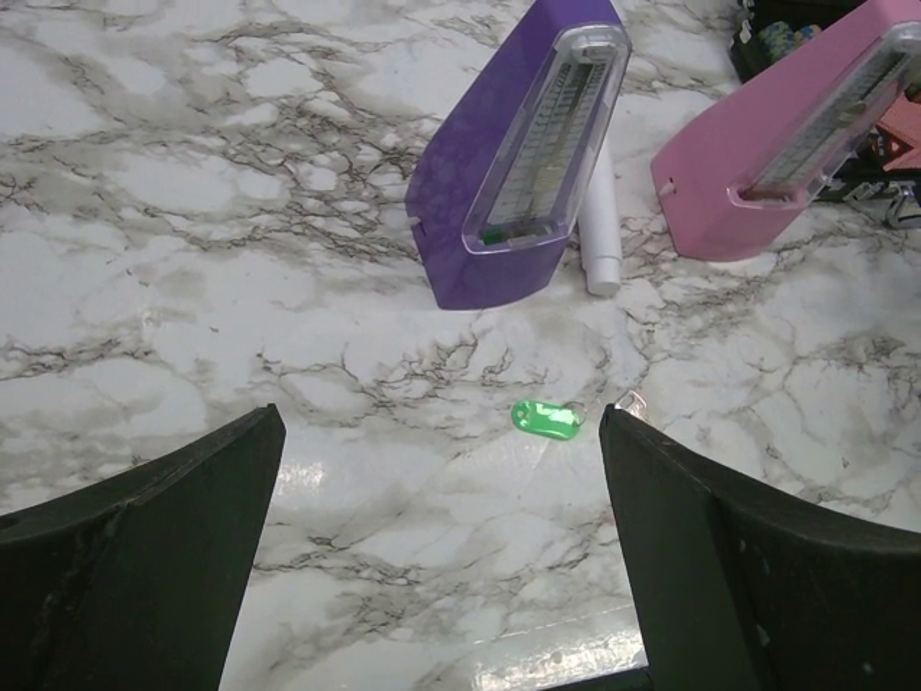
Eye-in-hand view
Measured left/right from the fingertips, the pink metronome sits 0.220 meters right.
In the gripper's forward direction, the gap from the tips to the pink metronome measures 0.293 meters.
